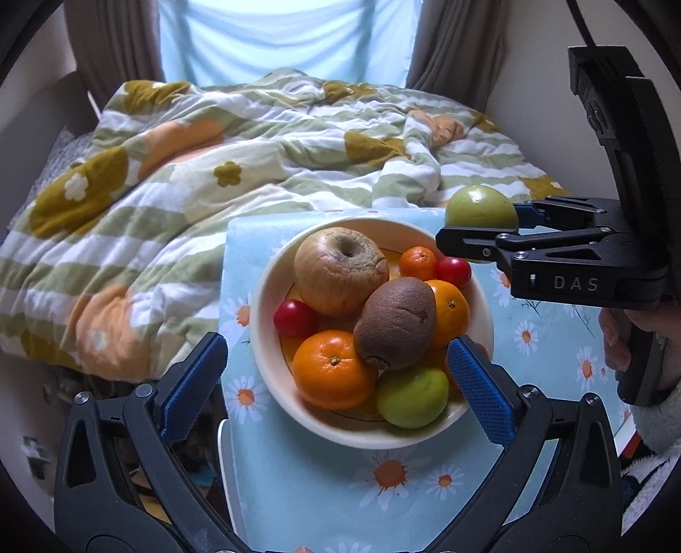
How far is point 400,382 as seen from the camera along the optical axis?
14.9 cm

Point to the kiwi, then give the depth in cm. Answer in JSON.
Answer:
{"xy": [396, 323], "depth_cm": 14.5}

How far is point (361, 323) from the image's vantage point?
0.505ft

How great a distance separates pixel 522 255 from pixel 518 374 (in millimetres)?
186

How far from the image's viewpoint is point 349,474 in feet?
0.493

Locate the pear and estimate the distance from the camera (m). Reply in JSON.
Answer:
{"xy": [481, 209], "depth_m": 0.140}

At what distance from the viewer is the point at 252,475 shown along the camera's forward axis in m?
0.140

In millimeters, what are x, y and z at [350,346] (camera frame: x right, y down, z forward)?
(7, 55, 162)

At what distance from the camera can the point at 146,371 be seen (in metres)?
0.363

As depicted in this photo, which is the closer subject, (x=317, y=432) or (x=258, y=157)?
(x=317, y=432)

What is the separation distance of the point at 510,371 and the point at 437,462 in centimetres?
11.5

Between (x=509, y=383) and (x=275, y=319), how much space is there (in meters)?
0.161

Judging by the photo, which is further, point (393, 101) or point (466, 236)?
point (393, 101)

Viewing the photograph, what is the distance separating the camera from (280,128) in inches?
26.20

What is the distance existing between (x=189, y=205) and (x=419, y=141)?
0.593 meters

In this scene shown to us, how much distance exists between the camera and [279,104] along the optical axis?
2.284 ft

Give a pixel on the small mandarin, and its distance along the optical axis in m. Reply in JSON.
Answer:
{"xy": [418, 264], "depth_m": 0.220}

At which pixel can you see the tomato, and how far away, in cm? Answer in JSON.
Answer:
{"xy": [453, 272], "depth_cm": 20.8}

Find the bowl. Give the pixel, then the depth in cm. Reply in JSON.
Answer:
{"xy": [264, 340], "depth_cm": 17.9}

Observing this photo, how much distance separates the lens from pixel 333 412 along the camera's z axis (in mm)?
169

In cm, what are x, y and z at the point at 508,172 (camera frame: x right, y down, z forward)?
(54.9, -28.6, 69.0)

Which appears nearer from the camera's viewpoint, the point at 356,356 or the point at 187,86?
the point at 356,356
